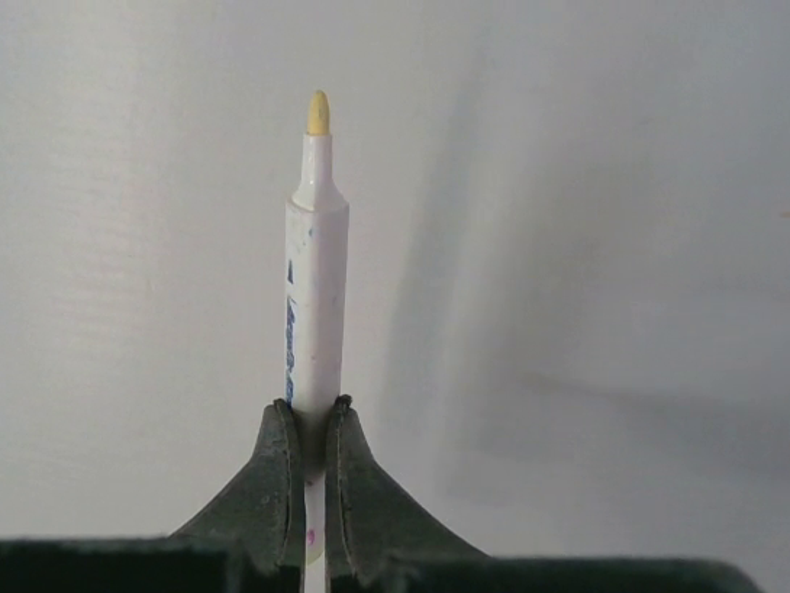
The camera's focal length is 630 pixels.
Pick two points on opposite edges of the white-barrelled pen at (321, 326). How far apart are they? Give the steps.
Actual size ≈ 1.2 cm
Opposite edges: (287, 326), (342, 326)
Size in the image = 342 − 287 = 55 px
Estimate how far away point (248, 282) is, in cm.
19.3
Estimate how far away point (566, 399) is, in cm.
19.8
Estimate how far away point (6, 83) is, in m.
0.179
